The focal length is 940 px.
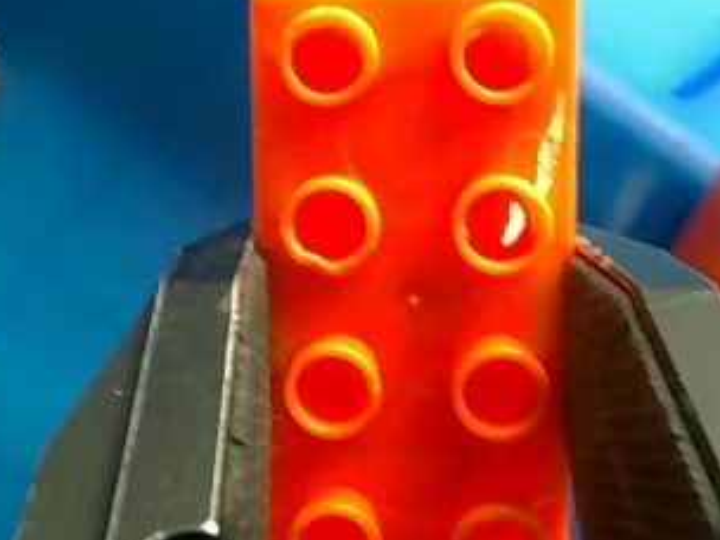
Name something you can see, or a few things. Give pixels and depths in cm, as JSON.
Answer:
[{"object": "flat orange eight-stud brick", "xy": [413, 249], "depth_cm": 8.9}]

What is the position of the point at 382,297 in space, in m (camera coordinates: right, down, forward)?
(0.002, 0.002, 0.090)

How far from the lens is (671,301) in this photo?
3.03 inches

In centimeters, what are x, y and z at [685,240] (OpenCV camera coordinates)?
(5.0, -0.5, 15.0)

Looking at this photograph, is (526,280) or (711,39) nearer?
(526,280)

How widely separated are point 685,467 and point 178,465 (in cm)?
3.3

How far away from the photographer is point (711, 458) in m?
0.064

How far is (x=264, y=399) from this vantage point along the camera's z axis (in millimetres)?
79

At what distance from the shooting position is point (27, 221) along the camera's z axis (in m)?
0.135

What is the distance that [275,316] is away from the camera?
89mm

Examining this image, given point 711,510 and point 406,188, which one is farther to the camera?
point 406,188

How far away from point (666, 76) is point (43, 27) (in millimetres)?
101

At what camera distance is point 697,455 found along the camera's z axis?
0.215ft

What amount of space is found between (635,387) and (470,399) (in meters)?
0.021

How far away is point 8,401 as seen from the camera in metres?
0.130

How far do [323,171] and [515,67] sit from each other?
0.066 ft

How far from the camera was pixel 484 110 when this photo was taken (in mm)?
88

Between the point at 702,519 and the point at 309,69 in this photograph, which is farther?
the point at 309,69
